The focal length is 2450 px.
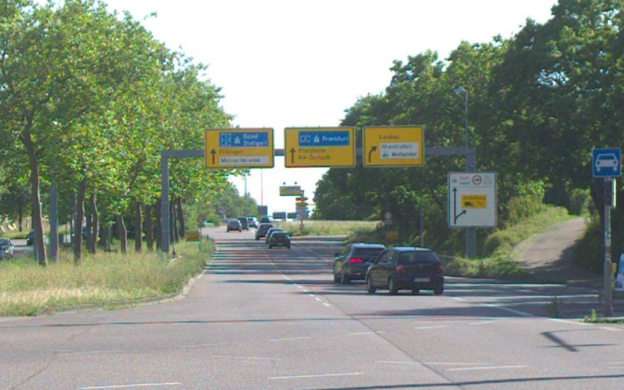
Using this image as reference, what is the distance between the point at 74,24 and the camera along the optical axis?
262 ft

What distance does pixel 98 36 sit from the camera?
262 ft

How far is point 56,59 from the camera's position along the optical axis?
79.7m

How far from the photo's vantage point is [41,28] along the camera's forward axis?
261 feet
